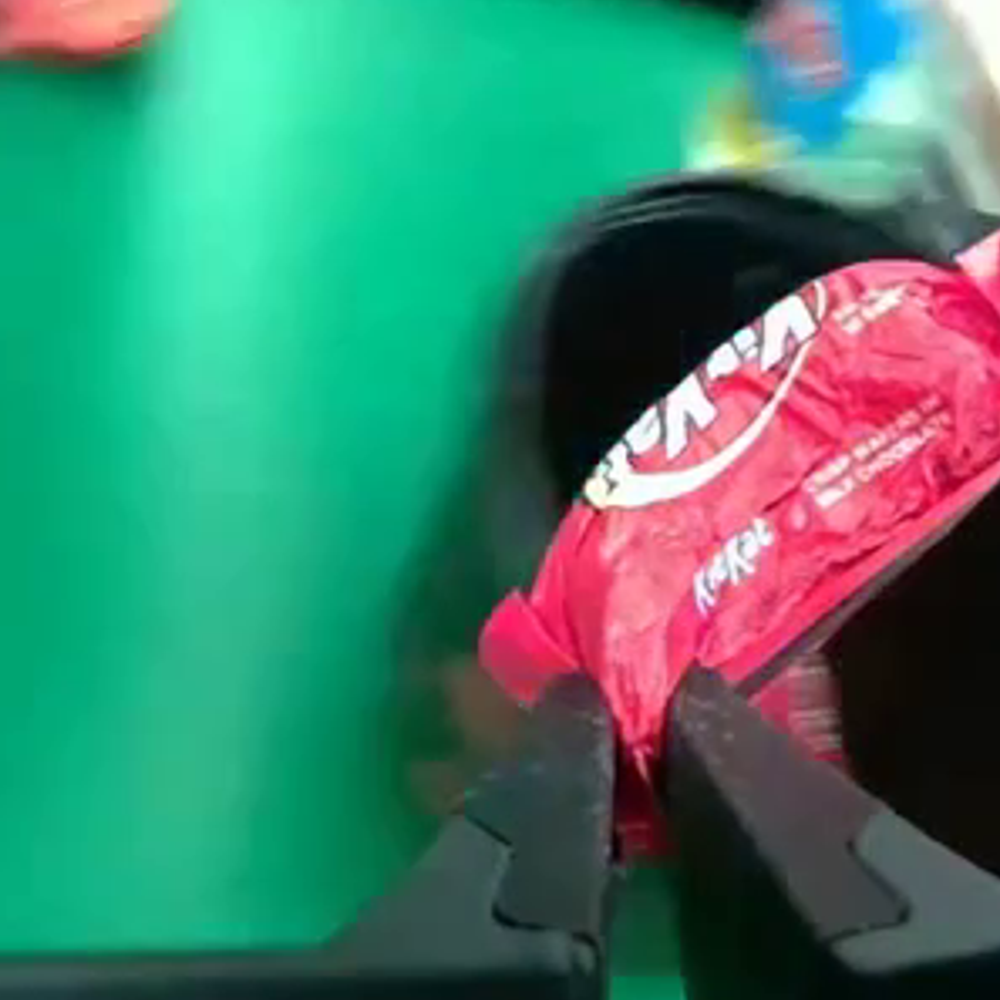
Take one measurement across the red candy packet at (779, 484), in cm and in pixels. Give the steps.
True size ≈ 2.8 cm
Endpoints: (678, 385), (878, 581)
Apparent size = sqrt((878 - 678)^2 + (581 - 385)^2) = 280 px
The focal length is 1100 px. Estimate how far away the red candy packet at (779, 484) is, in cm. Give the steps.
Depth = focal length * true size / apparent size = 1100 * 2.8 / 280 = 11.0 cm
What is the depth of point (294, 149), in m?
0.392
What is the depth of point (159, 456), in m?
0.316
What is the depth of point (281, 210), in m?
0.377
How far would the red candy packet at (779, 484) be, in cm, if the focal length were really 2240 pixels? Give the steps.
Depth = focal length * true size / apparent size = 2240 * 2.8 / 280 = 22.4 cm
